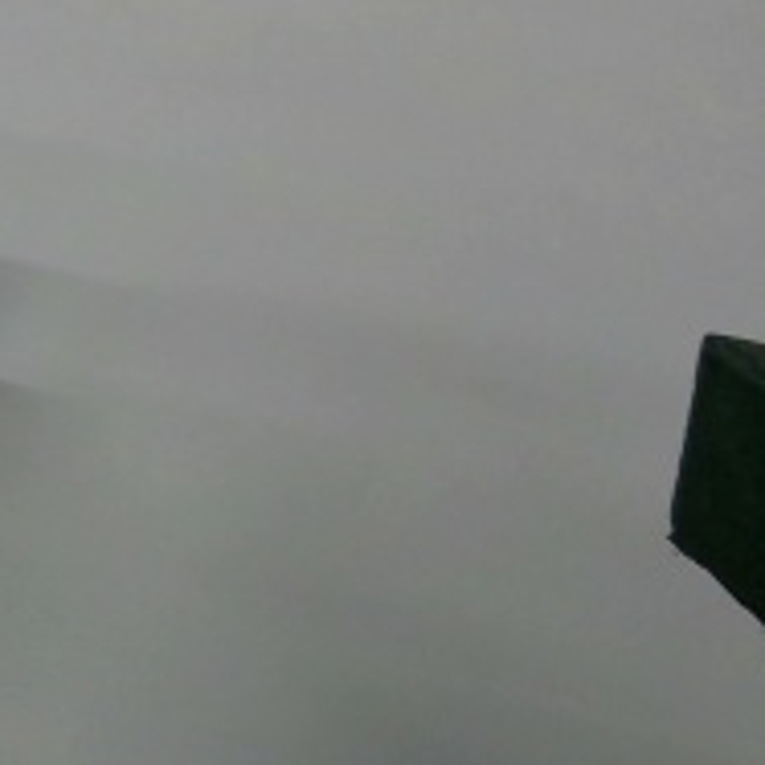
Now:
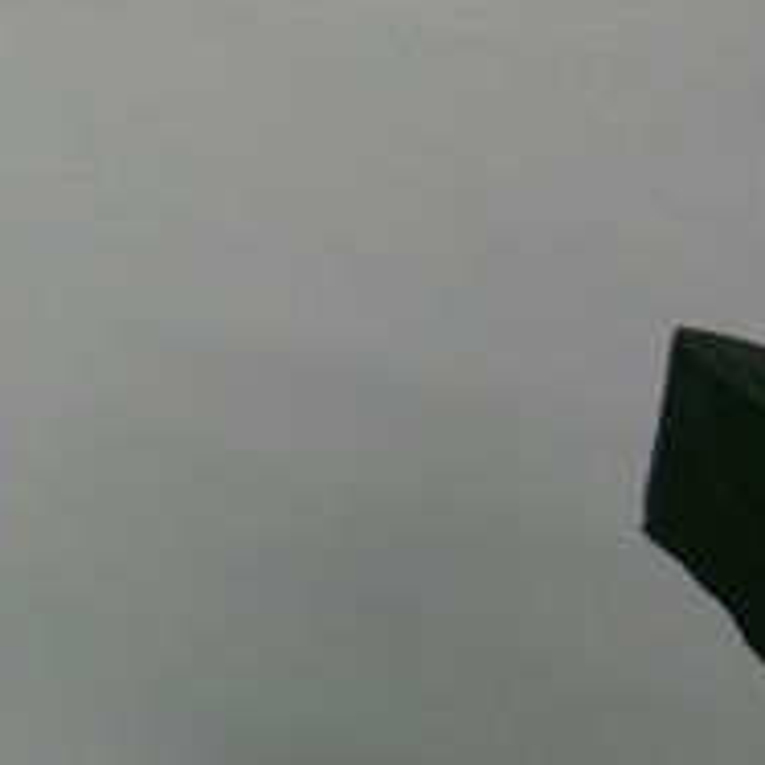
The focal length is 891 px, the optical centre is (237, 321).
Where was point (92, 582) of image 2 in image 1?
[10, 455]
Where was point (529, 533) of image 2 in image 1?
[456, 403]
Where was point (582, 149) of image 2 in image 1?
[532, 42]
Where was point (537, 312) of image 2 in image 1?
[477, 197]
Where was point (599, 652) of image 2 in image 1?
[520, 513]
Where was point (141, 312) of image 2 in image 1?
[72, 202]
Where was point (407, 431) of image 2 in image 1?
[337, 309]
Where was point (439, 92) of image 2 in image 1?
out of view
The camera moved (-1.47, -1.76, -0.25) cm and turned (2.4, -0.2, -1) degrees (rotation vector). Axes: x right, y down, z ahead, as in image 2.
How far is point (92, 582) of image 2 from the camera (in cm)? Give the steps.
Same point in image 1: (10, 455)
Lens distortion: small
Without the rotation = (10, 455) rotated by (-2.4, 0.2, 1) degrees = (9, 489)
Shift in y = 489 − 582 = -93 px
Pixels from centre = 489 − 321 = 168 px
Depth = (focal length × move down − pixels from centre × move ahead) ÷ shift = (891 × (-1.76) − 168 × (-0.25)) ÷ (-93) = (-1568.16 − (-42)) ÷ (-93) = -1526.16 ÷ (-93) = 16.4 cm
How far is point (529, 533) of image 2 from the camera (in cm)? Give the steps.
Same point in image 1: (456, 403)
Lens distortion: small
Without the rotation = (456, 403) rotated by (-2.4, 0.2, 1) degrees = (459, 445)
Shift in y = 445 − 533 = -88 px
Pixels from centre = 445 − 321 = 124 px
Depth = (focal length × move down − pixels from centre × move ahead) ÷ shift = (891 × (-1.76) − 124 × (-0.25)) ÷ (-88) = (-1568.16 − (-31)) ÷ (-88) = -1537.16 ÷ (-88) = 17.5 cm
